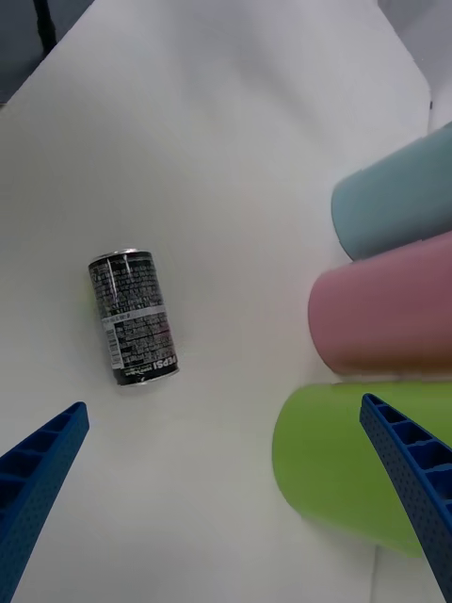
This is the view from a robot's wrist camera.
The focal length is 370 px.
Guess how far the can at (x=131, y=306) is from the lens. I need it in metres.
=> about 0.286 m
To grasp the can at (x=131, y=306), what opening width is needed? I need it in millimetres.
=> about 50 mm
